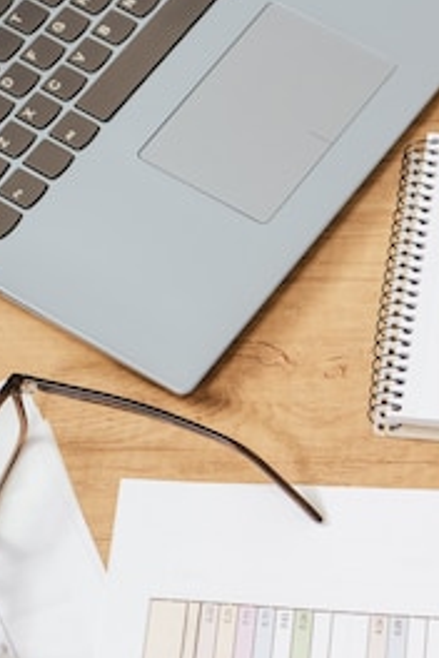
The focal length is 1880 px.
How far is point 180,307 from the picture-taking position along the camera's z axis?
85cm

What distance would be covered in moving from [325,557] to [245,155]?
19cm

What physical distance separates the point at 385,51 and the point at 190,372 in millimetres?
190

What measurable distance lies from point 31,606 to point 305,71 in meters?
0.29

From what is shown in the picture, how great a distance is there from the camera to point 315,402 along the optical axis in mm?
859

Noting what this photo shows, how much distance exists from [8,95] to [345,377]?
0.21 meters

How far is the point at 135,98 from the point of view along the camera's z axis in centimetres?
90

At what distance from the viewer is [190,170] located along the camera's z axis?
34.8 inches

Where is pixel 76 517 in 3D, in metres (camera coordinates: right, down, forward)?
(-0.07, 0.09, 0.85)

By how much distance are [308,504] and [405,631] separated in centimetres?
7

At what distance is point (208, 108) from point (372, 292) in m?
0.12

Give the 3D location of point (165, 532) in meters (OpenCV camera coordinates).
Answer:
(-0.02, 0.09, 0.84)

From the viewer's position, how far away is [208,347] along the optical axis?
85 centimetres

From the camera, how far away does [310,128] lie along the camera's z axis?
0.89 metres

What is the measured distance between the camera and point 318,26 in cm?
91

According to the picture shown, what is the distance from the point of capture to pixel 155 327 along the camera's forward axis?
850mm

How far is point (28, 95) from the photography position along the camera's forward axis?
90 centimetres

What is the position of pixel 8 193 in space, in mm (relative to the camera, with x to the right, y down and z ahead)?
(-98, -63, 879)
